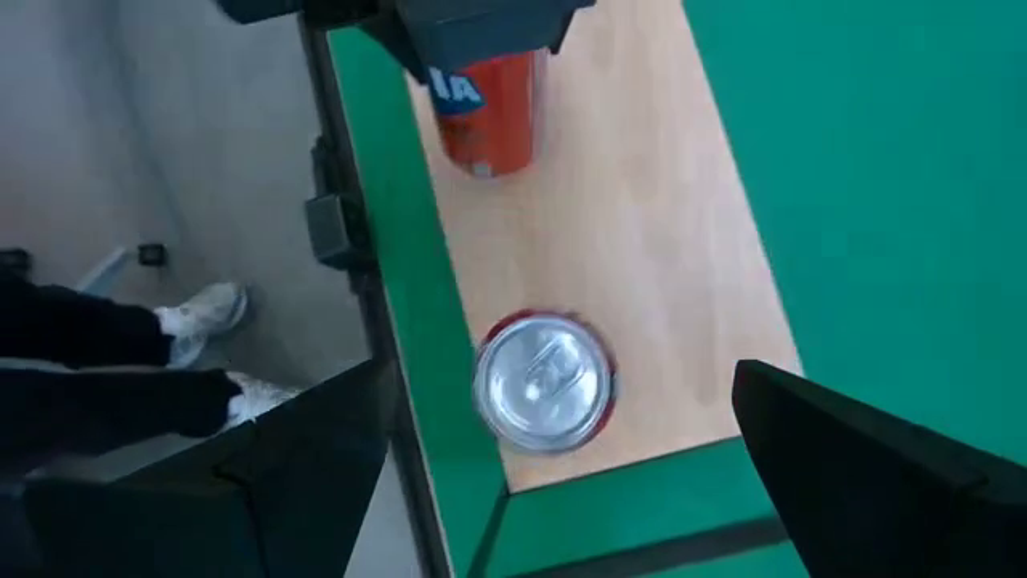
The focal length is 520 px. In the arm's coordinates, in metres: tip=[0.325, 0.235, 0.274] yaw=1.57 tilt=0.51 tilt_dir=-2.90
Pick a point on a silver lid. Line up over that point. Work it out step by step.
Silver lid: pixel (543, 379)
Going straight down, the gripper lands at: (577, 371)
Error right in the image ~ -0.014 m
Error up in the image ~ -0.003 m
Image right, in the arm's axes = (cos(yaw), sin(yaw)) = (cos(1.57), sin(1.57)) = (0.001, 1.000)
Image up, in the arm's axes = (-sin(yaw), cos(yaw)) = (-1.000, 0.001)
Move = error right * image right + error up * image up = -0.014 * (0.001, 1.000) + (-0.003) * (-1.000, 0.001) = (0.003, -0.014) m
Goal = tip + move = (0.325, 0.235) + (0.003, -0.014) = (0.328, 0.221) m
Distance to move = sqrt(0.003**2 + (-0.014)**2) = 0.014 m
Lined up before moving (within 0.02 m)? 0.014 < 0.02, so yes
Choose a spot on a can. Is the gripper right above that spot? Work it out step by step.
Can: pixel (487, 95)
Going straight down, the gripper lands at: (577, 371)
Error right in the image ~ -0.041 m
Error up in the image ~ 0.131 m
Image right, in the arm's axes = (cos(yaw), sin(yaw)) = (cos(1.57), sin(1.57)) = (0.001, 1.000)
Image up, in the arm's axes = (-sin(yaw), cos(yaw)) = (-1.000, 0.001)
Move = error right * image right + error up * image up = -0.041 * (0.001, 1.000) + 0.131 * (-1.000, 0.001) = (-0.131, -0.041) m
Goal = tip + move = (0.325, 0.235) + (-0.131, -0.041) = (0.194, 0.194) m
Distance to move = sqrt((-0.131)**2 + (-0.041)**2) = 0.137 m
Lined up (within 0.02 m)? 0.137 >= 0.02, so no
